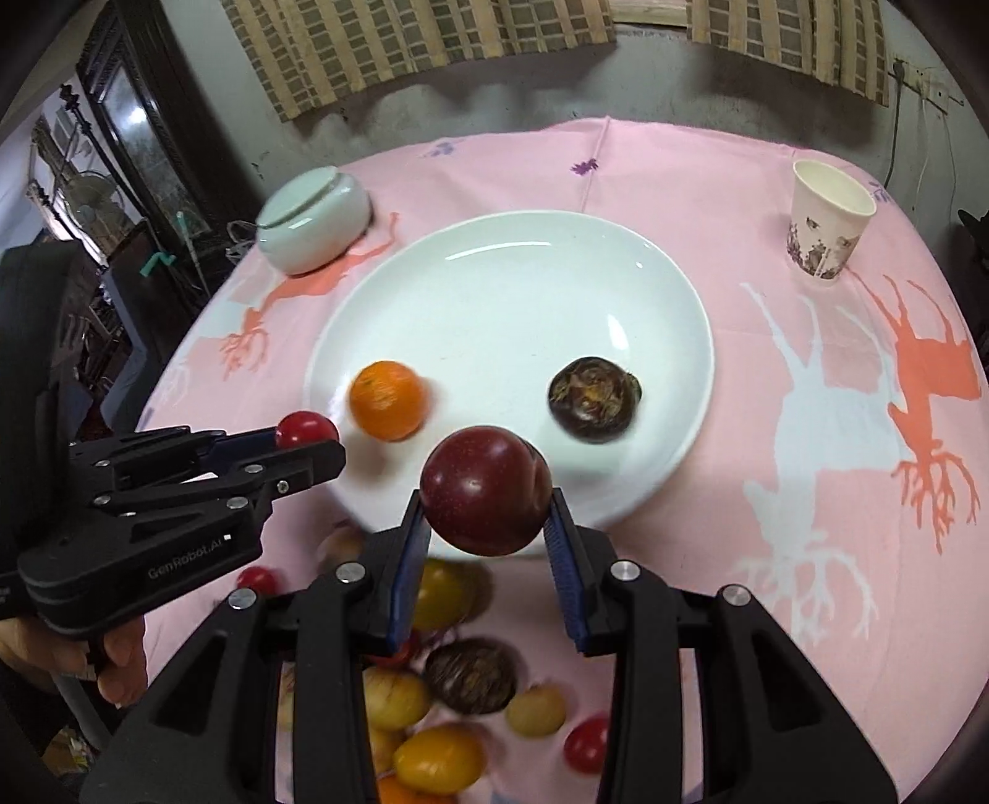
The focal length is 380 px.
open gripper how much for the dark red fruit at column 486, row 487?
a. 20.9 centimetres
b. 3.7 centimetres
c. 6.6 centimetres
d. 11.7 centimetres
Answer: b. 3.7 centimetres
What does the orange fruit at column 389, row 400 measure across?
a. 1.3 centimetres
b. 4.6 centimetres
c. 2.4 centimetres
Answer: b. 4.6 centimetres
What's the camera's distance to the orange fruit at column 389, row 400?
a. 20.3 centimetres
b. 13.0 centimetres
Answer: a. 20.3 centimetres
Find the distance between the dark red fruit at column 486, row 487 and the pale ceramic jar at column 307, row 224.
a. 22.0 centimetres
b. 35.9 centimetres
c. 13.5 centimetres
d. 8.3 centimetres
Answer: b. 35.9 centimetres
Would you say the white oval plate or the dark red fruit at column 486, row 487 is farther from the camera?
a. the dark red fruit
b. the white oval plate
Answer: b. the white oval plate
